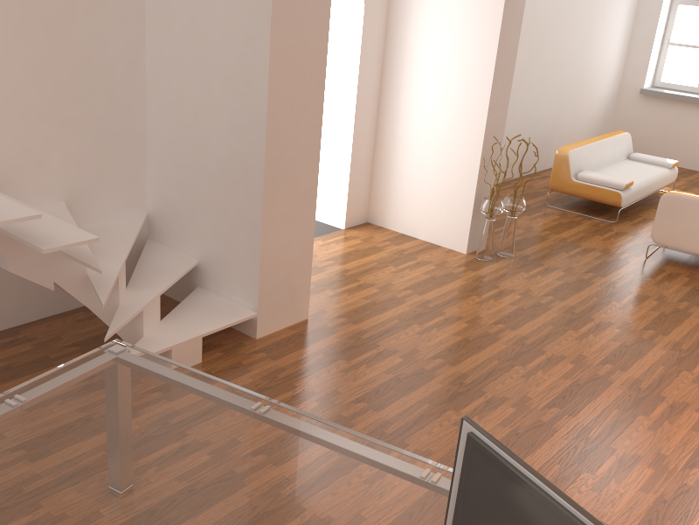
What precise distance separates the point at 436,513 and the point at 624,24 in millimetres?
10319

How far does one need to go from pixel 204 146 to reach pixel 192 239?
65cm

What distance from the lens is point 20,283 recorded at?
15.8ft

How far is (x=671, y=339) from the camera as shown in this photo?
5.58 metres

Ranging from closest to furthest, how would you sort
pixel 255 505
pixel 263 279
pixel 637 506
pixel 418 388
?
pixel 255 505 < pixel 637 506 < pixel 418 388 < pixel 263 279

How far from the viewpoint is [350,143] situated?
23.1ft

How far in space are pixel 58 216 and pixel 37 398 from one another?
2103 mm

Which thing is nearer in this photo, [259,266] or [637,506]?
[637,506]

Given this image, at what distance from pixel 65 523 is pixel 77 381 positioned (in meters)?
0.81

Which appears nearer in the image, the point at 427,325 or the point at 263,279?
the point at 263,279

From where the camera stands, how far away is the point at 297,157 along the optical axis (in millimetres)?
4801

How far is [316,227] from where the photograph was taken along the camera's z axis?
8.14 m

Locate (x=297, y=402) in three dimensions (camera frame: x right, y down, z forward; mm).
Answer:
(-291, 784, 4303)

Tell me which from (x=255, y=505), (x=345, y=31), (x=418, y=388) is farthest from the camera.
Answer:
(x=345, y=31)

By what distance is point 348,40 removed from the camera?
680 cm

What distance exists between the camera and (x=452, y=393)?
179 inches

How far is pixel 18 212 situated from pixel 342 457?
198 cm

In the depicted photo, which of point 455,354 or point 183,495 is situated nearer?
point 183,495

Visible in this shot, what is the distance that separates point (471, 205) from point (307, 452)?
4517 mm

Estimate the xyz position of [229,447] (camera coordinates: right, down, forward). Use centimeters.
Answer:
(-40, 62, 257)

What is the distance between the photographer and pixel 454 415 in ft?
14.2

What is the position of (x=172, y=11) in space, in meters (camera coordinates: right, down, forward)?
(-1.09, -1.54, 4.81)

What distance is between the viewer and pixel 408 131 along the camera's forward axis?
23.1 ft
